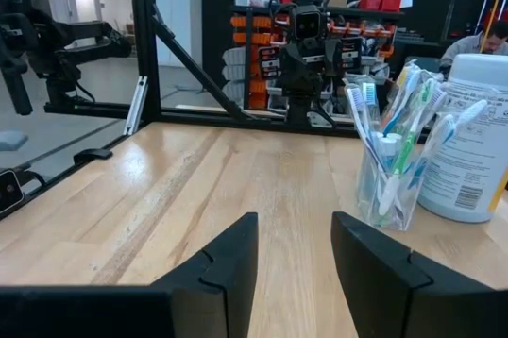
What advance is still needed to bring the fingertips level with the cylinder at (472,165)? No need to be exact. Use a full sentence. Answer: The along-axis distance from the fingertips to the cylinder at (472,165) works out to 27 cm.
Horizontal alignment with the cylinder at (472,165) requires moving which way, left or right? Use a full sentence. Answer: For alignment with the cylinder at (472,165), the direction of travel is right.
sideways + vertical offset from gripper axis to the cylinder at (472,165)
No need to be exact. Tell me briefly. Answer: Go 25 cm to the right and 7 cm down.
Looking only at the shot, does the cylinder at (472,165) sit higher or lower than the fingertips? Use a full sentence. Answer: In the shot, the cylinder at (472,165) appears higher than the fingertips.
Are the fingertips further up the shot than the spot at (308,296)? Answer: Yes.
